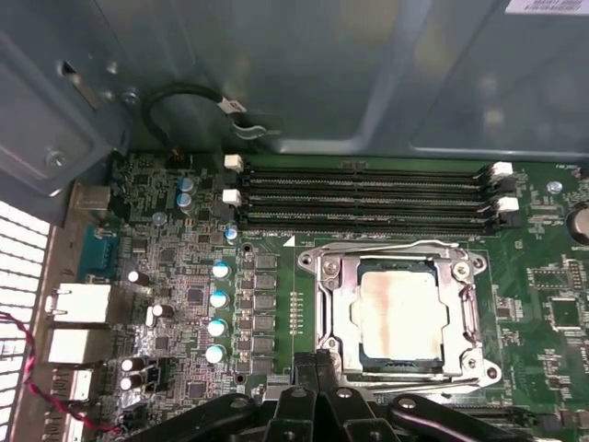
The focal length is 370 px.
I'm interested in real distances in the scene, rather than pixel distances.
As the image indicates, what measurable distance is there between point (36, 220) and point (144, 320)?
0.069 metres

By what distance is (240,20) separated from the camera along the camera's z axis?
0.424 feet

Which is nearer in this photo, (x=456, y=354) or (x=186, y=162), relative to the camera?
(x=456, y=354)

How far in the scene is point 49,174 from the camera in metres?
0.142

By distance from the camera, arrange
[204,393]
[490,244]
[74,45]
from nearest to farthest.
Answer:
[74,45], [204,393], [490,244]

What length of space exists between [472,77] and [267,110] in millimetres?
93

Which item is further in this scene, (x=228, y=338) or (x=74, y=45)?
(x=228, y=338)

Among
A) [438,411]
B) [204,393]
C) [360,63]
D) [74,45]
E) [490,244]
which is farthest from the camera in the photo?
[490,244]

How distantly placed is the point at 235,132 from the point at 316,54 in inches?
2.63

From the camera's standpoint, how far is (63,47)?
4.80 inches

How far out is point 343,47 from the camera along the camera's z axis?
0.461 ft

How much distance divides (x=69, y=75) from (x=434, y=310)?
0.187 m

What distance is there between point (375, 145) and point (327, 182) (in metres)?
0.035

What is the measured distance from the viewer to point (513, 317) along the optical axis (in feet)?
0.628

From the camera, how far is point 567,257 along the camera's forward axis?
202 millimetres

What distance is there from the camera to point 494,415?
175 mm

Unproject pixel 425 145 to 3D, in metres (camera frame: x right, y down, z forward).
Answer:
(0.075, -0.045, 0.206)

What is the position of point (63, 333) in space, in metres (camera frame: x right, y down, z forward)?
(-0.100, 0.047, 0.157)

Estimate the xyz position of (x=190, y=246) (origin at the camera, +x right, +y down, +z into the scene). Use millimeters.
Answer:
(-55, 12, 198)

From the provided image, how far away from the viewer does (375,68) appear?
5.92 inches

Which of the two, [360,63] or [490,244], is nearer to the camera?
[360,63]

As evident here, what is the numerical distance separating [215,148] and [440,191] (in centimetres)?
13.1

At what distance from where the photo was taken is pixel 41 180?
14.4 centimetres
